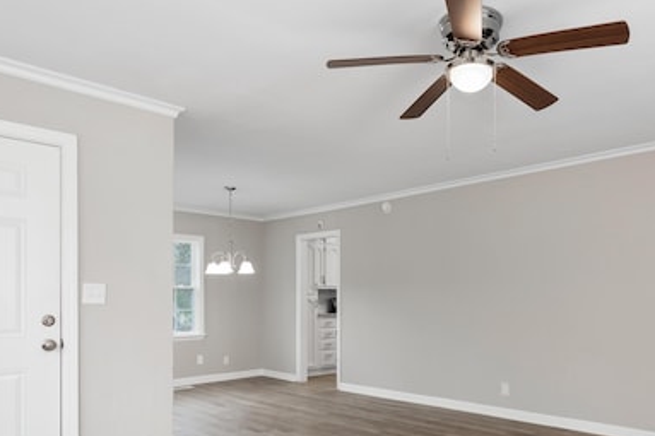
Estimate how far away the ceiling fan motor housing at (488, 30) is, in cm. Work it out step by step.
Edges: (439, 26), (502, 26)
Real size ~ 29.7 cm
Size in the image = 502 - 439 = 63 px
Focal length ~ 510 px
Depth = focal length * real size / size in the image = 510 * 29.7 / 63 = 240.4 cm
